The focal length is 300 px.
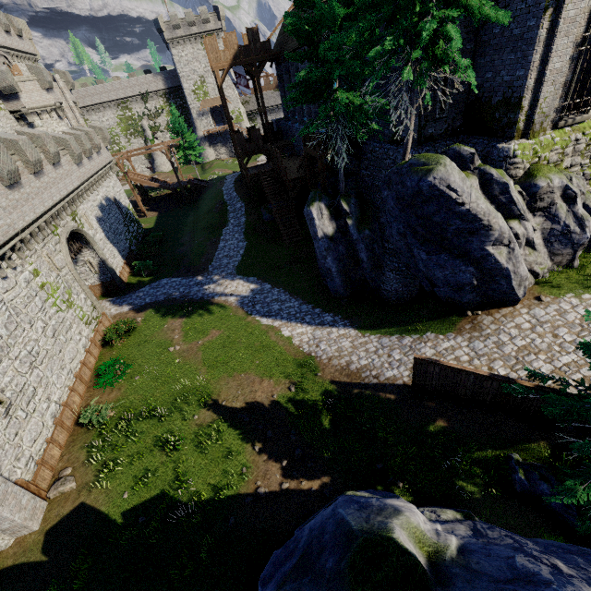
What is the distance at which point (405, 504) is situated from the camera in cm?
740

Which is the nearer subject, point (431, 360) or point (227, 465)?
point (431, 360)

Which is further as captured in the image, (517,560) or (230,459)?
(230,459)

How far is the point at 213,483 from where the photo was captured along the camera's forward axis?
38.1 feet

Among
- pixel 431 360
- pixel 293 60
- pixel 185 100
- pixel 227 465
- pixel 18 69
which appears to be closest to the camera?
pixel 431 360

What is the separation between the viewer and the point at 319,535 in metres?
6.64

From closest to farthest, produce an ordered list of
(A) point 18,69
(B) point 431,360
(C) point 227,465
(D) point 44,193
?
1. (B) point 431,360
2. (C) point 227,465
3. (D) point 44,193
4. (A) point 18,69

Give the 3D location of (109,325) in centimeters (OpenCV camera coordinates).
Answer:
(-1371, 221, 2177)

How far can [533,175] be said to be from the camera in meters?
12.4

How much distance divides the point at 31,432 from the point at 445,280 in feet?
63.8

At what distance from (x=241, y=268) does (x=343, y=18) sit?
55.9ft

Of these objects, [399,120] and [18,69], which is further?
[18,69]

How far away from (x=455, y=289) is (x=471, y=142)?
7.62 meters

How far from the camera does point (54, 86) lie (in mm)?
33375

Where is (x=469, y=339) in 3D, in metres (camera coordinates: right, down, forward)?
(7.58, 1.91, 12.87)

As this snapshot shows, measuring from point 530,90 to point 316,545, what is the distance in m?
17.2

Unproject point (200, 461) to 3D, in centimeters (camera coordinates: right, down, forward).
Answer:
(-397, 695, 1239)

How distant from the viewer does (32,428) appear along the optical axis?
13.1 meters

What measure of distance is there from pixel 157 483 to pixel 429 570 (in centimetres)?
1094

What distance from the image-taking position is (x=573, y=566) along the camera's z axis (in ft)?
16.6

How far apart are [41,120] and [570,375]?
1913 inches

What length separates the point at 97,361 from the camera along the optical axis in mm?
18859

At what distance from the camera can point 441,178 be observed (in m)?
10.9
